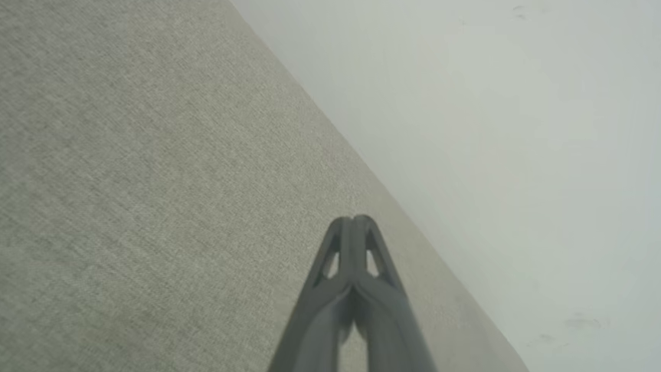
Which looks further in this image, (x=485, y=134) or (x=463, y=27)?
(x=485, y=134)

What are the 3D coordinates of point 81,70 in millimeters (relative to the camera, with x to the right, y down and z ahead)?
(-127, -59, 204)

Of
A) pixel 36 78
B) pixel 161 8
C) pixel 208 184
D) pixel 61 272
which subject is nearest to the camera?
pixel 61 272

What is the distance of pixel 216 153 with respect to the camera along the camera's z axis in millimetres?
252

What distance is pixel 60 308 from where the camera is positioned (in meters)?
0.15

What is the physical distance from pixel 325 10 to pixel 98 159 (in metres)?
0.44

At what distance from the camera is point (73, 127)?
186 mm

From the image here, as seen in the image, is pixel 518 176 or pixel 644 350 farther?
pixel 644 350

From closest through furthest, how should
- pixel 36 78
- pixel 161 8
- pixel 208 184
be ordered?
pixel 36 78 → pixel 208 184 → pixel 161 8

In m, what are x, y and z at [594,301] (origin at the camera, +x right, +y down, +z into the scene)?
(0.597, 0.260, 0.777)

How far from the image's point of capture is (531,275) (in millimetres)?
758

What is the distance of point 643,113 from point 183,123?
26.29 inches

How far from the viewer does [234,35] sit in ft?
1.20

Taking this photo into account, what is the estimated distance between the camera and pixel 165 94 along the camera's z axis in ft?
0.80

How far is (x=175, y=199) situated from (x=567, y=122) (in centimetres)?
60.3

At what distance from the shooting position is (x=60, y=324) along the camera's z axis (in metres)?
0.15

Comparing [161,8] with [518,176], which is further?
[518,176]

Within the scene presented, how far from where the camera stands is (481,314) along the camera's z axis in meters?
0.53

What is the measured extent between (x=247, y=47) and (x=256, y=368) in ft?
0.94

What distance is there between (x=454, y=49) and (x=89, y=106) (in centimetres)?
48.6

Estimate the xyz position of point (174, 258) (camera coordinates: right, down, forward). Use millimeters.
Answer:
(-77, 36, 193)

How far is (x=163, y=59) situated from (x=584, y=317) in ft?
3.20

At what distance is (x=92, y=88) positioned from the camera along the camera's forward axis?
0.20 meters
